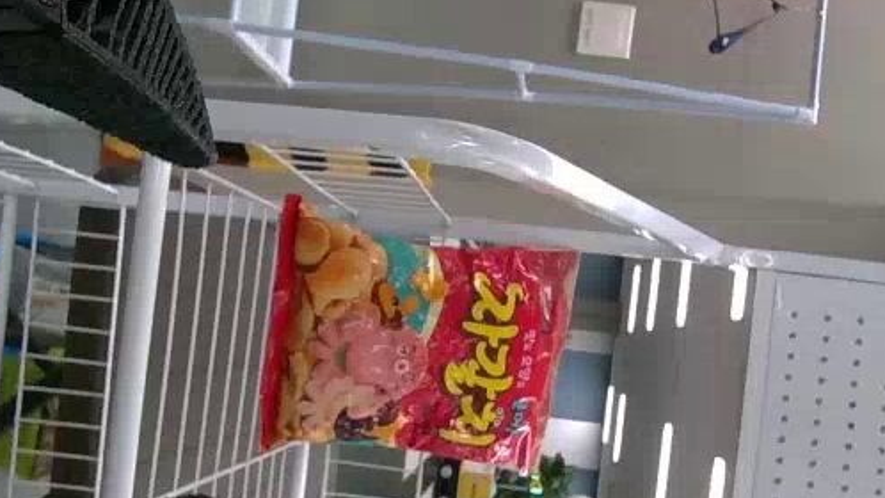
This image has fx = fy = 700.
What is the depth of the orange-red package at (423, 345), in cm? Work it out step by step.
Physical size ≈ 21.3 cm
Endpoints: (270, 321), (556, 366)
Apparent size = sqrt((556 - 270)^2 + (366 - 321)^2) = 290 px
Depth = focal length * physical size / apparent size = 700 * 21.3 / 290 = 51.4 cm
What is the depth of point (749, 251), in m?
0.539
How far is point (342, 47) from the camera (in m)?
1.604
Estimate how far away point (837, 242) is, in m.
1.835
